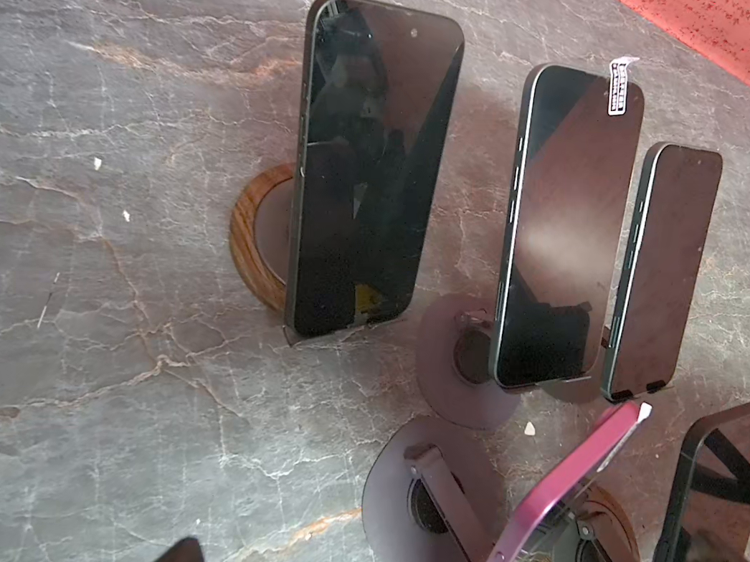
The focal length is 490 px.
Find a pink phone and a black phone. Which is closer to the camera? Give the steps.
Pink phone: pixel (588, 459), depth ≈ 16.0 cm
Black phone: pixel (382, 53), depth ≈ 19.6 cm
Depths: 16.0 < 19.6
Closer: pink phone
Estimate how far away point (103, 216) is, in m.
0.242
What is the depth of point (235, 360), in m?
0.252
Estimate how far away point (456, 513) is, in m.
0.262
